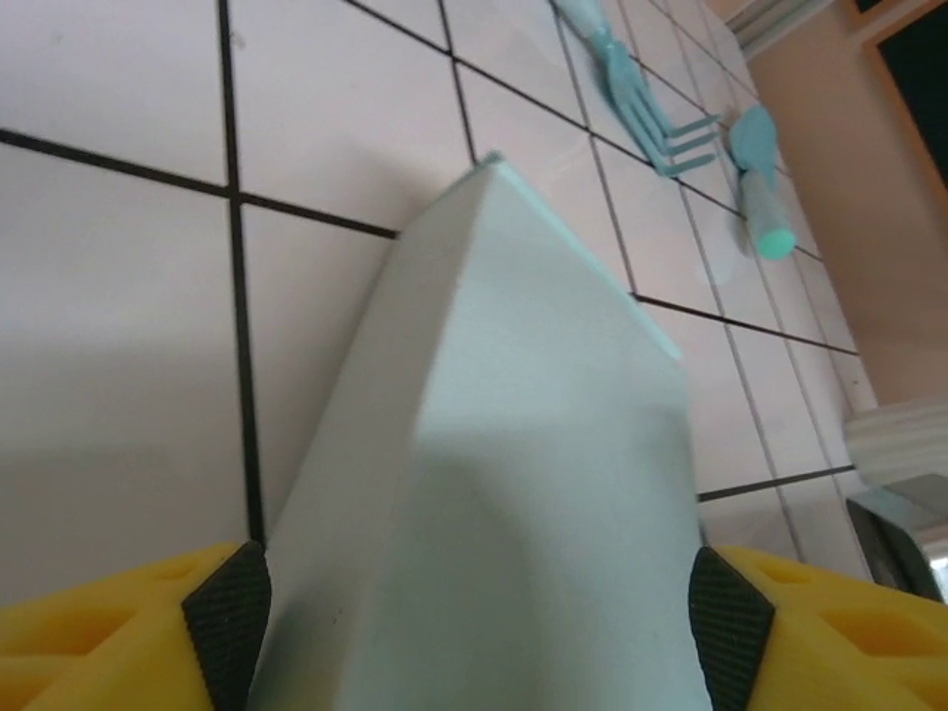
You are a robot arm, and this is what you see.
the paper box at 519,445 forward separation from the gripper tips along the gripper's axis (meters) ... 0.04
